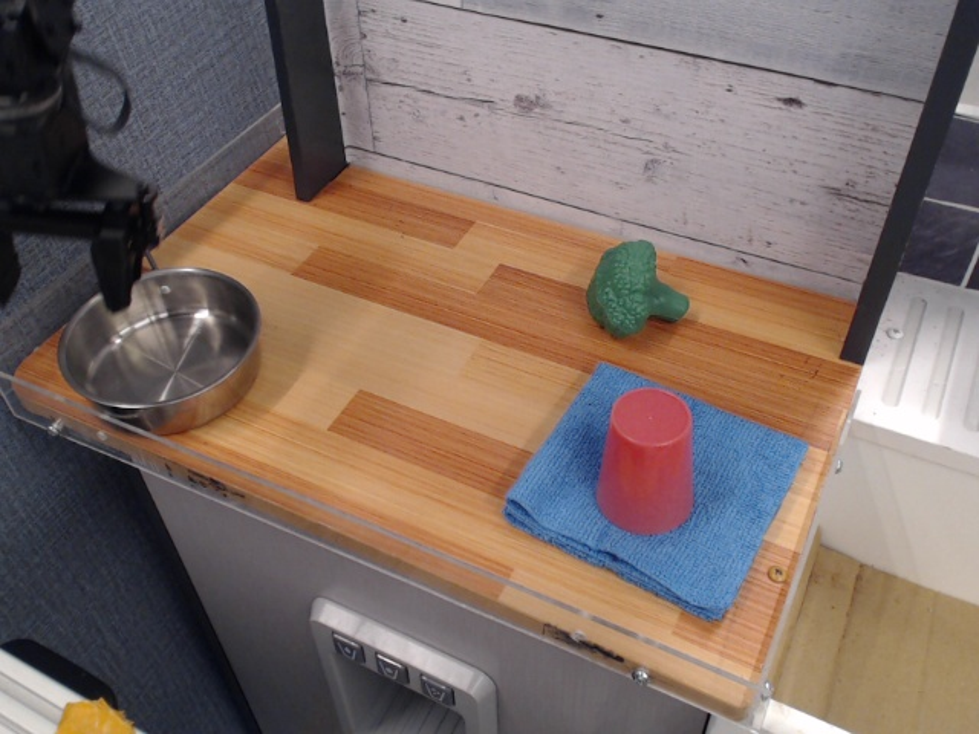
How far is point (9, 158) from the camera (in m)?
0.378
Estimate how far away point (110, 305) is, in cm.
43.5
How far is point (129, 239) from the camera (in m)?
0.417
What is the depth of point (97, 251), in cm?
41.0
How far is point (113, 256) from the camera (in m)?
0.412
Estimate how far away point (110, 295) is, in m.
0.430
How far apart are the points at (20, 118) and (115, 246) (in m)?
0.068
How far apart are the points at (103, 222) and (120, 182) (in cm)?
1.9
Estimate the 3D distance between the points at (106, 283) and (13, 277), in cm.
5.7
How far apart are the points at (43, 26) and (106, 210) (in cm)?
8.4
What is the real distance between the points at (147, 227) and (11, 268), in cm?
8.2
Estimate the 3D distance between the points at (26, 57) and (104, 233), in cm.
7.9
